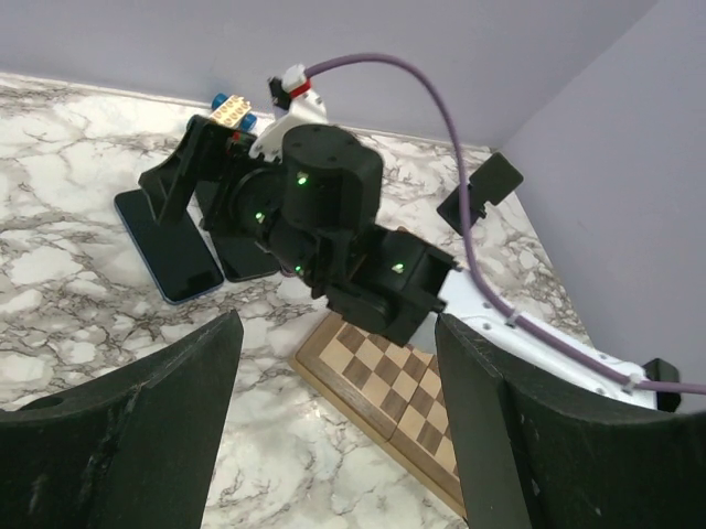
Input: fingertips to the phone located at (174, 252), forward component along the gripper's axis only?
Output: 24.8 centimeters.
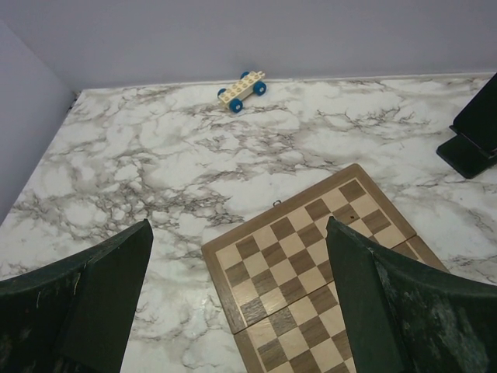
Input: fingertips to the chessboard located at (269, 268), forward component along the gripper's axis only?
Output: 11.6 centimeters.
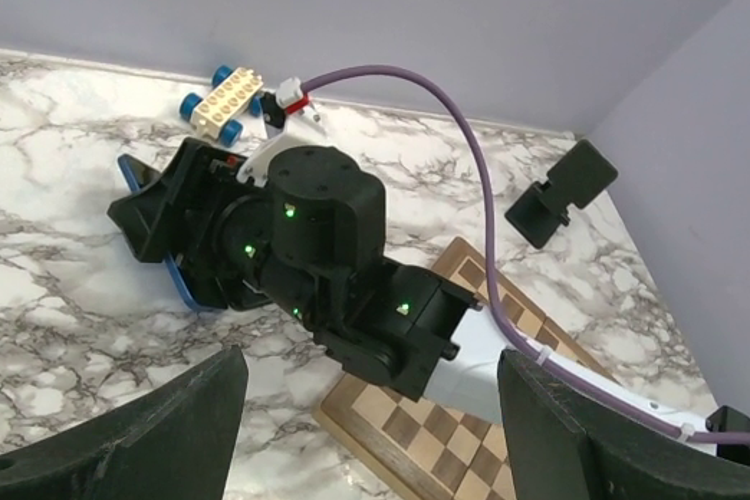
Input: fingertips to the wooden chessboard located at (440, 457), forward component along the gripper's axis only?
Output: 13.3 centimeters.
